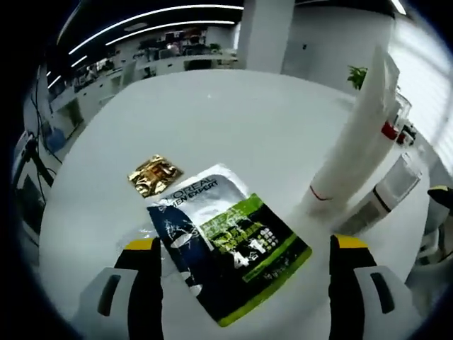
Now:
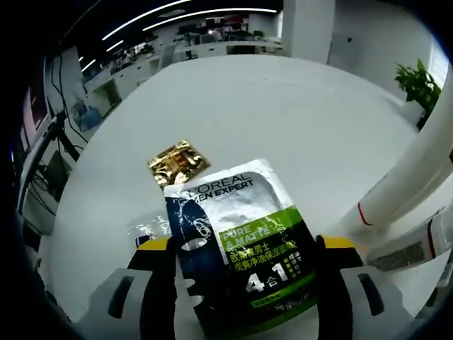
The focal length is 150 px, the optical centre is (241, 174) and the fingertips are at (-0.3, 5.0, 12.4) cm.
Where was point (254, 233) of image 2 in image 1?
[228, 220]
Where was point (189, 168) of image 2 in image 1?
[166, 177]
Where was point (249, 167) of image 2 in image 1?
[212, 171]
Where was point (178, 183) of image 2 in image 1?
[156, 193]
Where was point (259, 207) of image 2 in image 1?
[227, 200]
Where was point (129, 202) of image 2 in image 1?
[115, 215]
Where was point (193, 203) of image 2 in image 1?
[172, 208]
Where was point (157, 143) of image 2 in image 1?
[133, 158]
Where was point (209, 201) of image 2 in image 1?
[185, 203]
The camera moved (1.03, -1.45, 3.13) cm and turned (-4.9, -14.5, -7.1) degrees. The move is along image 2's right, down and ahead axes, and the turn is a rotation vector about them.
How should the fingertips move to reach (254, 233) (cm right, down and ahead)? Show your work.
In image 1: (228, 220)
Lens distortion: small
Without the rotation = (228, 220) rotated by (4.9, 14.5, 7.1) degrees = (261, 207)
Parallax in y = 207 − 233 = -26 px
Pixels from centre = 207 − 174 = 33 px
Depth = (focal length × move down − pixels from centre × move ahead) ÷ parallax = (150 × (-1.45) − 33 × 3.13) ÷ (-26) = (-217.5 − 103.29) ÷ (-26) = -320.79 ÷ (-26) = 12.3 cm
Right of the camera ≈ 1.2 cm
Down from the camera ≈ 5.1 cm
Offset = (right, down, depth) − fingertips = (1.2, 5.1, 12.3) − (-0.3, 5.0, 12.4) = (1.5, 0.1, -0.1) cm
Between the fingers? yes
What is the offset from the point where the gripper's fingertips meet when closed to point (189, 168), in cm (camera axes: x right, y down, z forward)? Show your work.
In image 1: (166, 177)
Lens distortion: too large to triangulate
Estimated depth ≈ 16.7 cm
Right of the camera ≈ -6.0 cm
Down from the camera ≈ -0.7 cm
Offset = (right, down, depth) − fingertips = (-6.0, -0.7, 16.7) − (-0.3, 5.0, 12.4) = (-5.7, -5.7, 4.3) cm
Between the fingers? no
